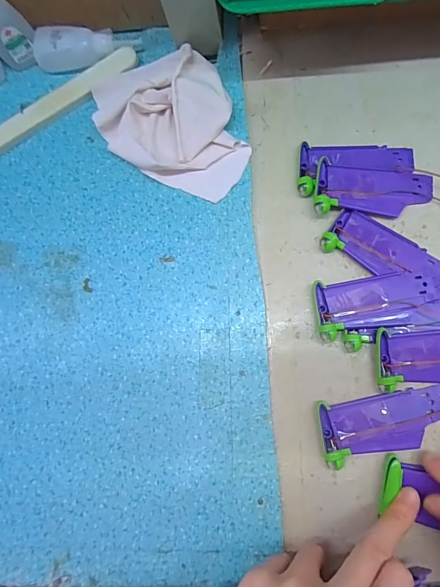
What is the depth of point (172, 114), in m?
0.272
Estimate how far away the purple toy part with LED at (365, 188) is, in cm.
27.2
